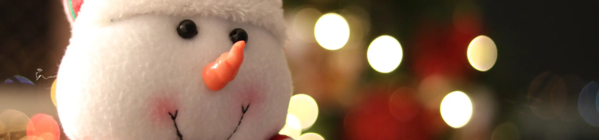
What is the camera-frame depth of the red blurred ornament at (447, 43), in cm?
72.3
